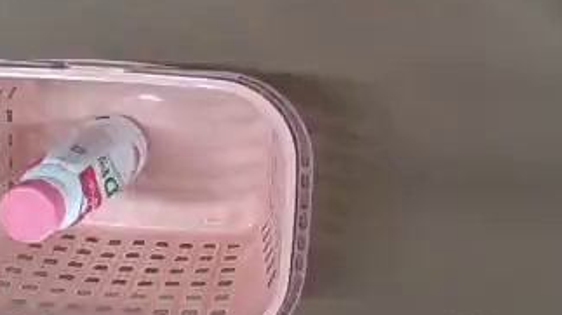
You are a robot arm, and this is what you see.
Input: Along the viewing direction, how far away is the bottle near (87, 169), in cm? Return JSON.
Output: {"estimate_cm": 48.5}
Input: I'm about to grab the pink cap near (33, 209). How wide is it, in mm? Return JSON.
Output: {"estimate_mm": 41}
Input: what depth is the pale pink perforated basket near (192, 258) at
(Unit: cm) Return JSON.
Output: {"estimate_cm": 60.4}
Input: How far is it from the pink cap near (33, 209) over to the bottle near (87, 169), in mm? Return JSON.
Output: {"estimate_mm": 60}
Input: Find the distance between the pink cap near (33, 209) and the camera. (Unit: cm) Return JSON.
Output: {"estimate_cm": 43.2}
